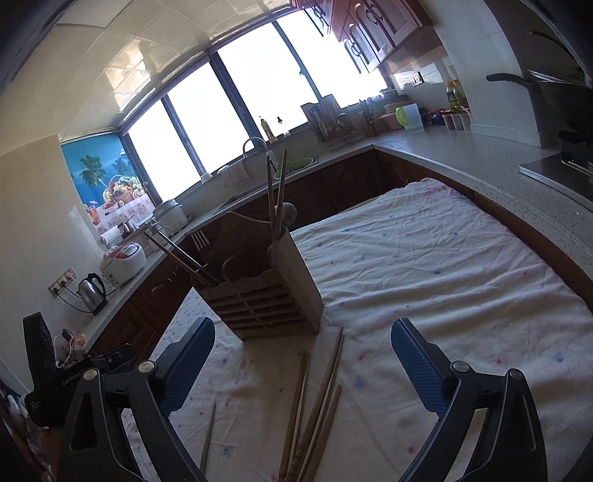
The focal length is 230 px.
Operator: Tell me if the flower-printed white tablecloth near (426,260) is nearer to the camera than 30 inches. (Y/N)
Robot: Y.
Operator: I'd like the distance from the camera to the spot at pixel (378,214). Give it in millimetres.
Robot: 504 millimetres from the camera.
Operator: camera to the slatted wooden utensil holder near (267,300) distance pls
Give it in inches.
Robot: Close to 11.2 inches.
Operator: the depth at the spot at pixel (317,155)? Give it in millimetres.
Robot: Its depth is about 1599 millimetres.
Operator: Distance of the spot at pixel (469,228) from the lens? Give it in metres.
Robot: 0.311 metres or so.
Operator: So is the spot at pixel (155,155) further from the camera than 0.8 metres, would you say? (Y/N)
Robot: Y.
